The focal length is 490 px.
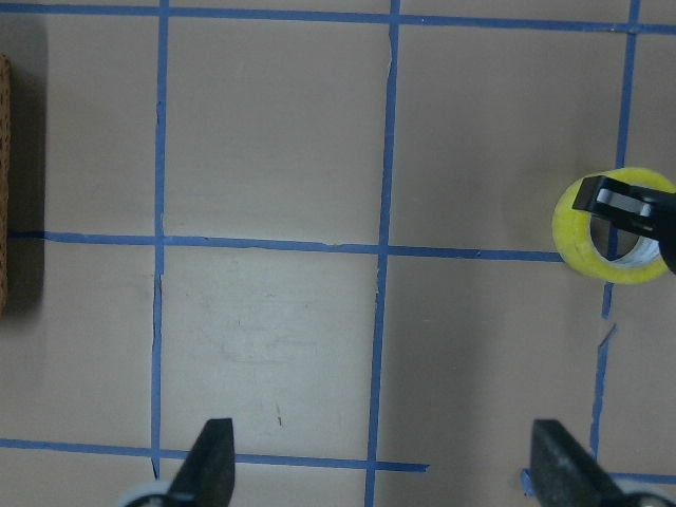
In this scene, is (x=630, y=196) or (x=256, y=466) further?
(x=256, y=466)

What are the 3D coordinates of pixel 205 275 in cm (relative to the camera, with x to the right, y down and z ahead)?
(-14.8, 2.4, 52.6)

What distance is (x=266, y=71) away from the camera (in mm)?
507

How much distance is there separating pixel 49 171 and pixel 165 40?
0.612ft

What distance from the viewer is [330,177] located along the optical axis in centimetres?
51.4

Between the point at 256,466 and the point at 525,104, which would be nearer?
the point at 525,104

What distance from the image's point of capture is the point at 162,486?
1.789 feet

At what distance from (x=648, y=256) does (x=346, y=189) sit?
0.308m

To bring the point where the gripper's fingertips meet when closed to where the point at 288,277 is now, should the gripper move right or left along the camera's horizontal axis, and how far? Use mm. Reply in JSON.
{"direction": "left", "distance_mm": 69}

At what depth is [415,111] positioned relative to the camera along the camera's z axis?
1.663ft

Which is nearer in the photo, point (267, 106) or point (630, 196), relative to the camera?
point (630, 196)

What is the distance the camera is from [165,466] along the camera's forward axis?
0.545 metres

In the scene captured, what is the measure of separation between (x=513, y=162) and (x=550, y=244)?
9.6 cm

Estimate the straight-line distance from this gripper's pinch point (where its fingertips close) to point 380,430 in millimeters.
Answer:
399

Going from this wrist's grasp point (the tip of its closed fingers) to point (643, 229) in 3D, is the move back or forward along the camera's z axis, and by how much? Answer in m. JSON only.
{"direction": "forward", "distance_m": 0.239}

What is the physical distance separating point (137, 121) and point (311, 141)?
18.4 centimetres

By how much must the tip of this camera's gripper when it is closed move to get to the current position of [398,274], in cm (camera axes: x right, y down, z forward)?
(4.8, -3.6, 36.0)

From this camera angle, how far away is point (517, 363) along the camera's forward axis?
1.725ft

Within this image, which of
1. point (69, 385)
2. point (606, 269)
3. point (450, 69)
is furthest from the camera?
point (69, 385)

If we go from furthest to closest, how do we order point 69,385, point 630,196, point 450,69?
point 69,385
point 450,69
point 630,196

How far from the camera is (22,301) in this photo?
1.746 feet

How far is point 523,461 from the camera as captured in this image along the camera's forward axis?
1.752ft

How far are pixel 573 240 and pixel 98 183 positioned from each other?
490 mm

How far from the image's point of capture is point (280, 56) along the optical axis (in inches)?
19.90

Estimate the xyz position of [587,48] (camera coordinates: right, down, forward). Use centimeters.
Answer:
(25.1, -20.9, 49.8)

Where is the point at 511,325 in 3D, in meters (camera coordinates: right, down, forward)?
(0.181, 0.078, 0.523)

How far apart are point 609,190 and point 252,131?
34.1cm
